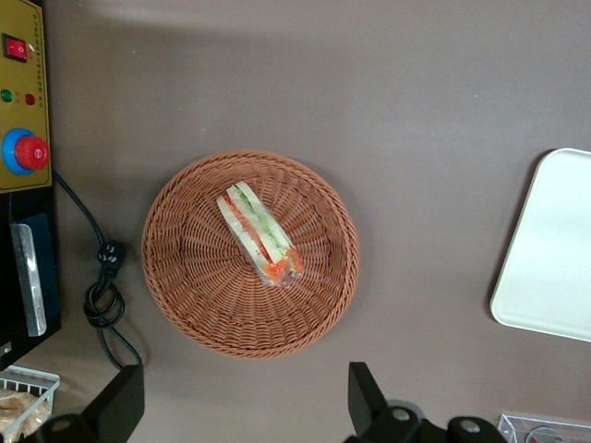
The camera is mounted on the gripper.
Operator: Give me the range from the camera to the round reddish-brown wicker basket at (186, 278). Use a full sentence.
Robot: The round reddish-brown wicker basket at (186, 278) appears at a camera distance of 20.9 inches.
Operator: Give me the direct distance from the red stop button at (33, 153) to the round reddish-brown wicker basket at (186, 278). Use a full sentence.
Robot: As the crow flies, the red stop button at (33, 153) to the round reddish-brown wicker basket at (186, 278) is 10.0 inches.
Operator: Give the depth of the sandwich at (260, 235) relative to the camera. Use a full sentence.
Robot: Along the camera's viewing axis, the sandwich at (260, 235) is 16.6 inches out.
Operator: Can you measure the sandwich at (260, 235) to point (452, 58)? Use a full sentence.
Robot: A string stretched from the sandwich at (260, 235) to point (452, 58) would measure 13.5 inches.
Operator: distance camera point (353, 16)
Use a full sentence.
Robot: Along the camera's viewing axis, point (353, 16) is 18.2 inches out.
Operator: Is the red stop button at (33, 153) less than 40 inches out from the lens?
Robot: yes
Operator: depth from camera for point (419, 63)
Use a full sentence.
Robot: The camera sees point (419, 63) at a depth of 18.5 inches.
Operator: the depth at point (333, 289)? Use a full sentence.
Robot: In this image, the depth of point (333, 289) is roughly 19.7 inches.
